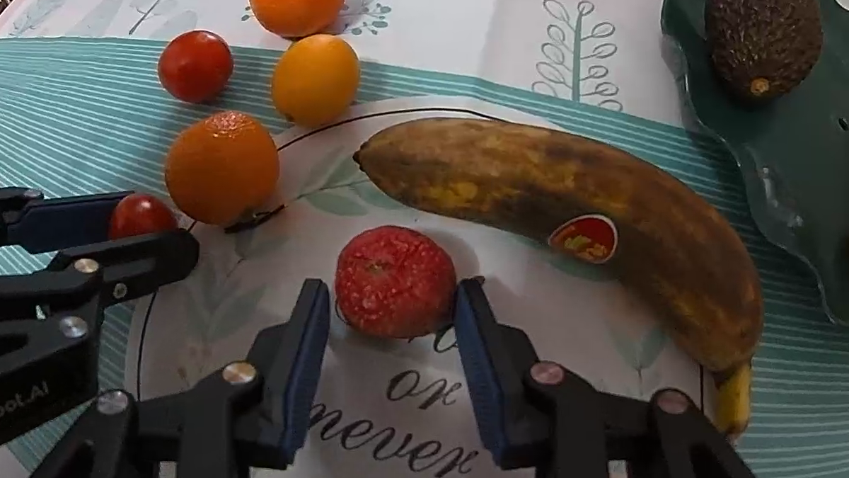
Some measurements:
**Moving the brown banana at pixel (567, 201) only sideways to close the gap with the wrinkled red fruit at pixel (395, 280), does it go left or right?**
left

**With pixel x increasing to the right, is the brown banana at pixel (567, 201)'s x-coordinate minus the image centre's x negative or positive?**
positive

